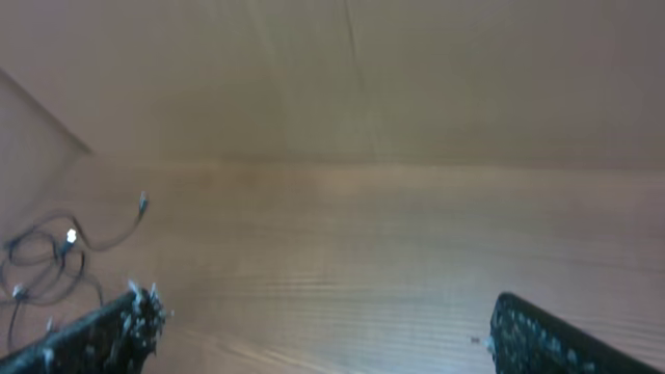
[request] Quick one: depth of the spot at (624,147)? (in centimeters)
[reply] ~50.6cm.
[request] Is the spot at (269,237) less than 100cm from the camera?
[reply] Yes.
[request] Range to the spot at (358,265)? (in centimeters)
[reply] ~54.8cm.
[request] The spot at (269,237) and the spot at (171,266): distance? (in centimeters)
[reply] ~20.0cm.
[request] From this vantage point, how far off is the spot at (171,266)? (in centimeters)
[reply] ~64.3cm.
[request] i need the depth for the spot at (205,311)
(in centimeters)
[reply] ~56.6cm.
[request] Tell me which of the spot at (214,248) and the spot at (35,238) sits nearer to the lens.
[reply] The spot at (214,248).
